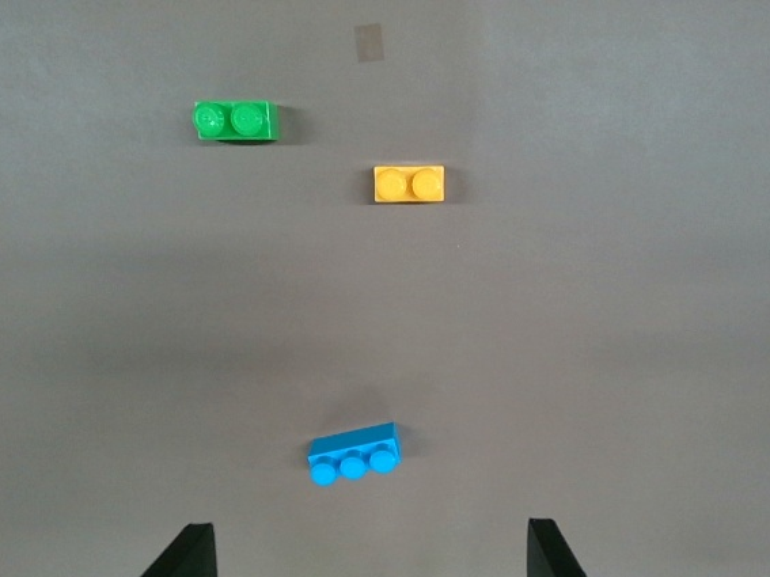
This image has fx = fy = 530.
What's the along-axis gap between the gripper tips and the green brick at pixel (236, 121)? about 29.6 cm
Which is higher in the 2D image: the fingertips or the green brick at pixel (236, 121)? the green brick at pixel (236, 121)
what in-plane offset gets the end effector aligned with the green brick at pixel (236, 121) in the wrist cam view left: 13.4 cm / up: 21.4 cm
